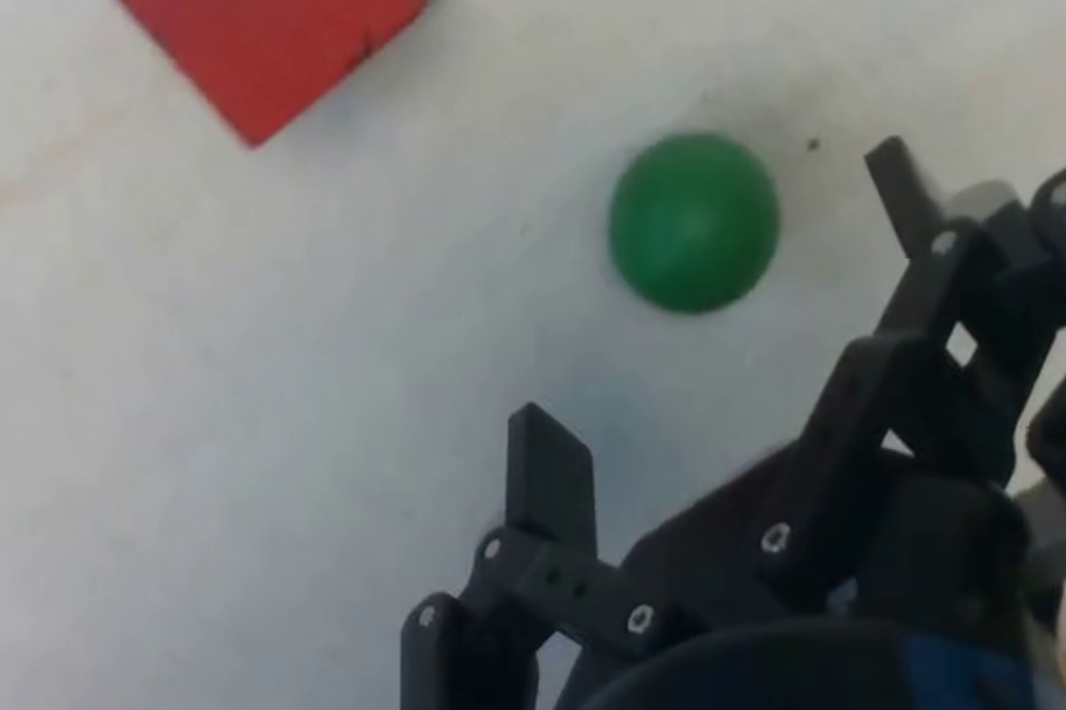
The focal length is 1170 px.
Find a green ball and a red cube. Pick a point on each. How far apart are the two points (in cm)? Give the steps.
Green ball: at (692, 220), depth ~ 27.5 cm
Red cube: at (271, 39), depth ~ 24.4 cm
Offset in the image plane ~ 9.5 cm
Depth offset = 27.5 - 24.4 = 3.1 cm
Total distance = sqrt(offset in the image plane**2 + depth offset**2) = sqrt(9.5**2 + 3.1**2) = 10.0 cm
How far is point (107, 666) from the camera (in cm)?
42.4
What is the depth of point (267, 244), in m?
0.325
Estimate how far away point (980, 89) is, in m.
0.297
